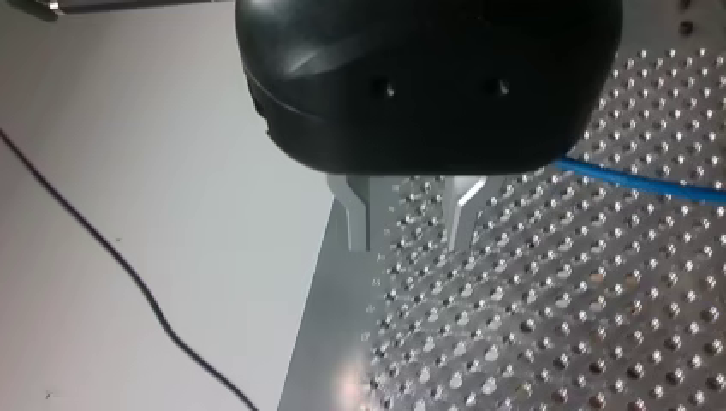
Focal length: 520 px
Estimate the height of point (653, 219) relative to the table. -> 0.000 meters
